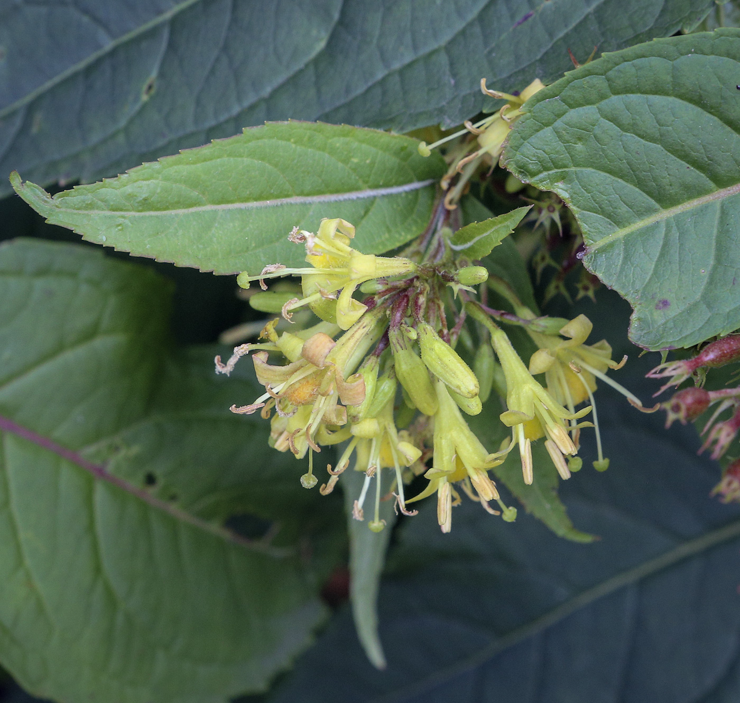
**Question:** Looking at this photo, what's the depth of the flower cluster at x=412, y=373?
Options: 4.6 cm | 7.2 cm | 2.9 cm | 11.3 cm
**Answer:** 11.3 cm

**Question:** Looking at this photo, what's the depth of the reddish seed capsule at x=686, y=405?
Options: 10.5 cm | 18.9 cm
**Answer:** 10.5 cm

**Question:** Looking at this photo, what's the depth of the yellow tubular flower at x=530, y=406?
Options: 5.7 cm | 8.1 cm | 11.4 cm
**Answer:** 11.4 cm

**Question:** Looking at this photo, what's the depth of the green leaf at x=255, y=196?
Options: 19.9 cm | 34.5 cm | 6.6 cm | 11.4 cm
**Answer:** 11.4 cm

**Question:** open gripper how much for the yellow tubular flower at x=530, y=406?
**Answer:** 1.0 cm

